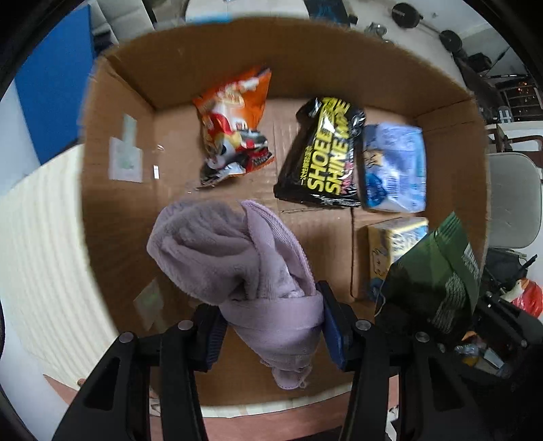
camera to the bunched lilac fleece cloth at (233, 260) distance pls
Somewhere near 7.5 cm.
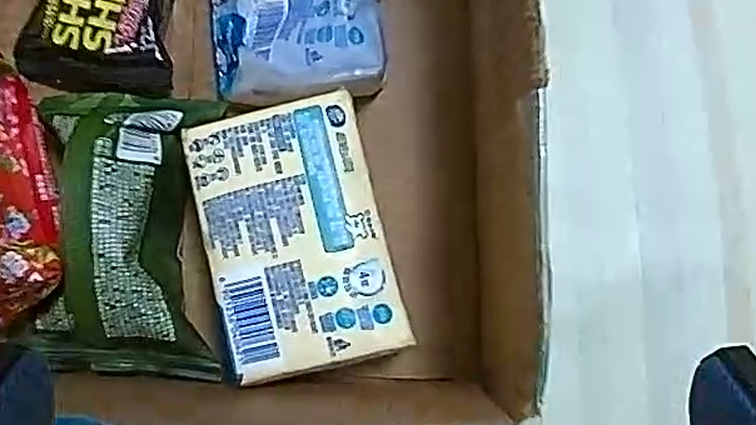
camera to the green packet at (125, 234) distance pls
Somewhere near 25.0 cm.
